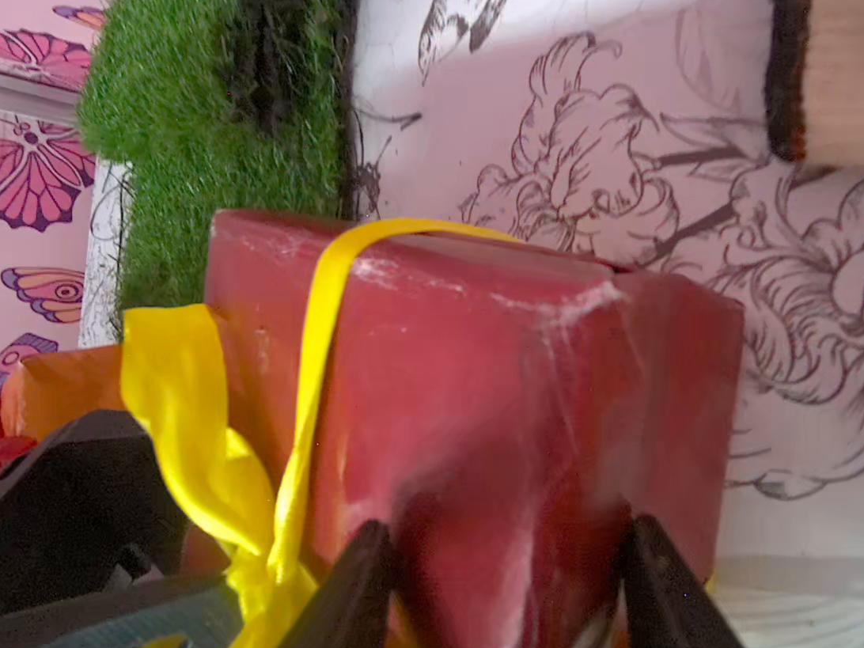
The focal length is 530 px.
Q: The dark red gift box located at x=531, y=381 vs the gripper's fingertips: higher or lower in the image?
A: higher
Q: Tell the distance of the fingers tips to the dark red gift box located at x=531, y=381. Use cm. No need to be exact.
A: 4 centimeters
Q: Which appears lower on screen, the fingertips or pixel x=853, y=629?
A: pixel x=853, y=629
